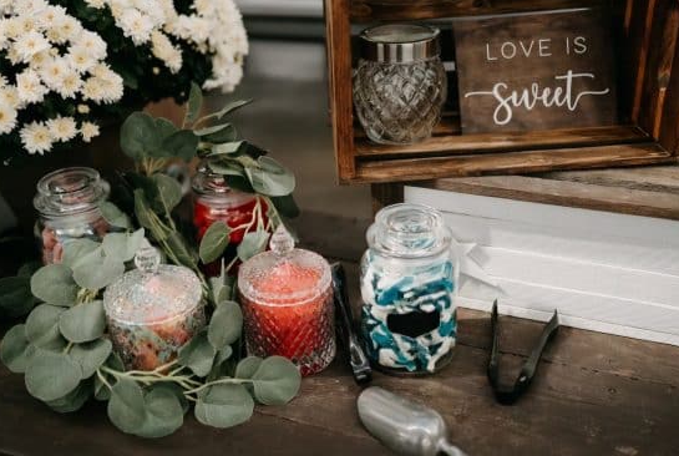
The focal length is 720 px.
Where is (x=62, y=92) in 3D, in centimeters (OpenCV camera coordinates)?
(-39, -19, 102)

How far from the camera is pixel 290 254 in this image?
0.97 m

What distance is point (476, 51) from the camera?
1084mm

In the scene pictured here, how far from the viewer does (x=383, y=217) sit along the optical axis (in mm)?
935

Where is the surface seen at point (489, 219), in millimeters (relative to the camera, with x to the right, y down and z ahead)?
(214, -12, 1036)

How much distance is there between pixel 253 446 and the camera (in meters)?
0.86

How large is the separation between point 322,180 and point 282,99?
0.95m

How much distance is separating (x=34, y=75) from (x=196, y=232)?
1.11 feet

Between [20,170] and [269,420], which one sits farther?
[20,170]

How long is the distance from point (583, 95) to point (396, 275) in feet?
1.42

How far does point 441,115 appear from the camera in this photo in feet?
3.79

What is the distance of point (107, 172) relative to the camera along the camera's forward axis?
1217 millimetres

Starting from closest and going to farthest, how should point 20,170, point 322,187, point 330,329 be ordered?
1. point 330,329
2. point 20,170
3. point 322,187

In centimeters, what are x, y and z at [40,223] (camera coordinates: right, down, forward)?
(-46, -1, 110)

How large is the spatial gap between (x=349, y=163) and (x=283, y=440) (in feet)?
1.24

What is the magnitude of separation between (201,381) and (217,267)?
0.70 ft

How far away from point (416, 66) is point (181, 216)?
0.58 meters

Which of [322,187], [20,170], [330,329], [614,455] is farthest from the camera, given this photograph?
[322,187]

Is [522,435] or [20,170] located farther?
[20,170]

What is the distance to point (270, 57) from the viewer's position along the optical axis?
11.2ft

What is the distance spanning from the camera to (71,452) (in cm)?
87

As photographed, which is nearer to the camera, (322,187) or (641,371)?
(641,371)

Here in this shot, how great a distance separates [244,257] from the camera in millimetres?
1010
